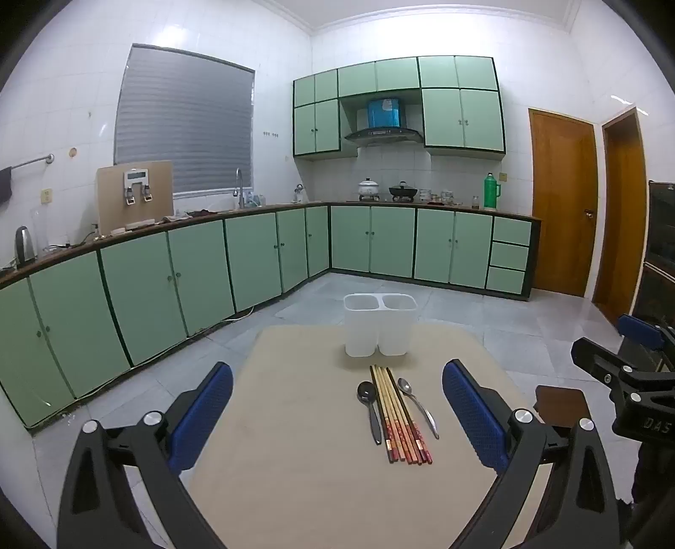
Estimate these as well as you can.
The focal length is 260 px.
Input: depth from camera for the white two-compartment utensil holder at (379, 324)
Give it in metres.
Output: 0.52
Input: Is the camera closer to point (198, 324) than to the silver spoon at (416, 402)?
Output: no
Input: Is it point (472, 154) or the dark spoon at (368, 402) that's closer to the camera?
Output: dark spoon at (368, 402)
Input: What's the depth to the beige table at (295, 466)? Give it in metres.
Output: 0.28
